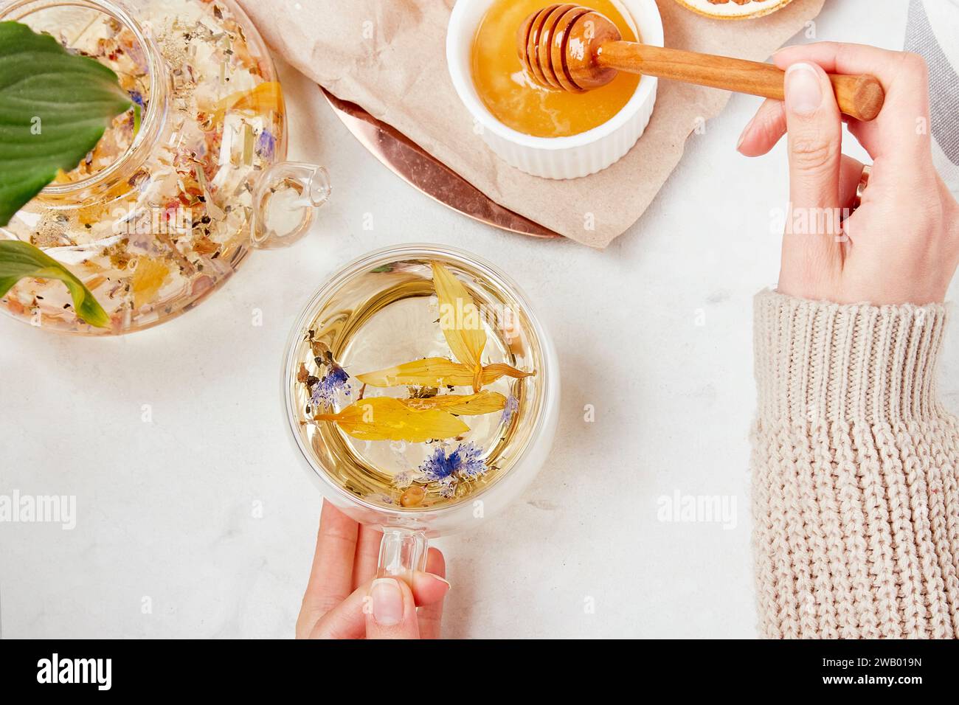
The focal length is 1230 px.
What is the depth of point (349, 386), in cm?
47.2
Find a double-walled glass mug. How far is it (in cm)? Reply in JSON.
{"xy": [421, 394], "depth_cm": 45.8}
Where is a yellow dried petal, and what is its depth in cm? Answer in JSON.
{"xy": [394, 421], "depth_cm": 44.9}
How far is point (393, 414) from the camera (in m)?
0.450
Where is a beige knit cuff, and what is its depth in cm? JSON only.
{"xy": [845, 360], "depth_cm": 43.6}
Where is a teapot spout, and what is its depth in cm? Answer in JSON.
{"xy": [287, 203], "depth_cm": 47.1}
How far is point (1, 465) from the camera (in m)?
0.520
